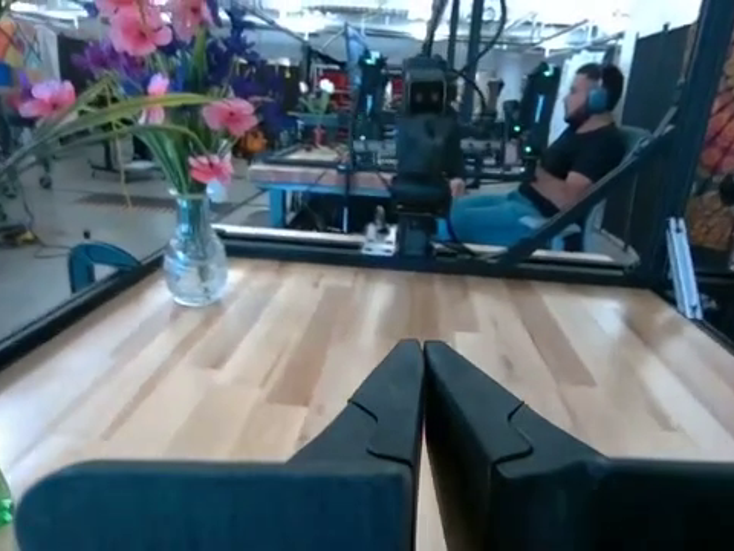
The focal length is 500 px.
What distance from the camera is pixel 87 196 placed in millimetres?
4799

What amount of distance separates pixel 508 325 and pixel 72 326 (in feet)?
1.588

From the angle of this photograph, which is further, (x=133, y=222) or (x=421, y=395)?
(x=133, y=222)

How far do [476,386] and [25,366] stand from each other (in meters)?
0.508

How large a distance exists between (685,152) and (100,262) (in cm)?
79.5

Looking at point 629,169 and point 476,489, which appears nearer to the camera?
point 476,489

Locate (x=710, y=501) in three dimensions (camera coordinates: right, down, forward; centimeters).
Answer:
(2.5, 1.6, 3.5)

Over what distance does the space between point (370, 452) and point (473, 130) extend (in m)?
0.572

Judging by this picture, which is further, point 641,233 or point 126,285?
point 641,233

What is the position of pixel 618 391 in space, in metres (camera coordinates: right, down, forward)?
(0.235, 0.108, 0.453)

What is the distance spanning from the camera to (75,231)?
150.51 inches

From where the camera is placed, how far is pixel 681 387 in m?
0.460

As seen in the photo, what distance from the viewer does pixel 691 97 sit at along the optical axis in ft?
2.103

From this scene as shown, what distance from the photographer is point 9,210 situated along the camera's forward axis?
4025mm

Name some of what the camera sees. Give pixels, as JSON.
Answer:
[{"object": "seated person", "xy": [560, 146]}]

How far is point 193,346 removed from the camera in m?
0.503

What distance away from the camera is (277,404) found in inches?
16.28

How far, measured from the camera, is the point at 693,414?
422 millimetres
